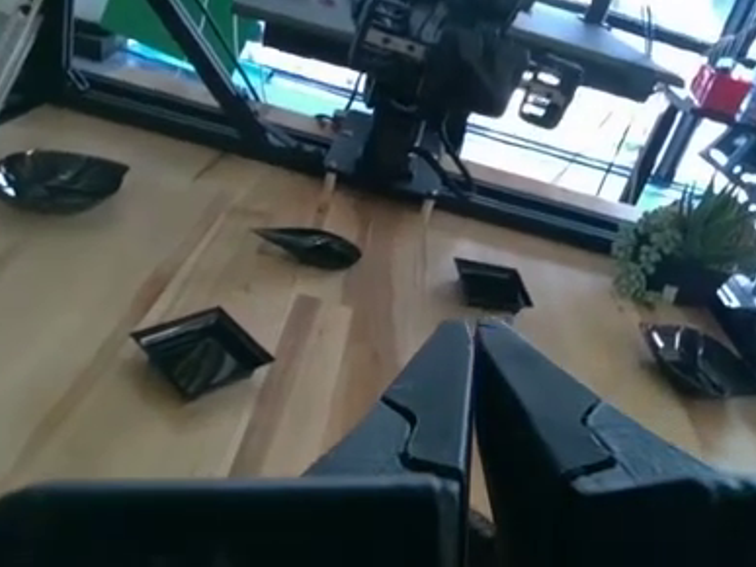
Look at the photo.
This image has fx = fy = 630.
[request] Ignore everything else; how wide is the square black mini plate at (202, 350)?
(A) 40 millimeters
(B) 120 millimeters
(C) 58 millimeters
(D) 84 millimeters
[reply] C
[request] How far does the square black mini plate at (202, 350) lie from the point of view of this shot?
(A) 618 millimeters
(B) 388 millimeters
[reply] B
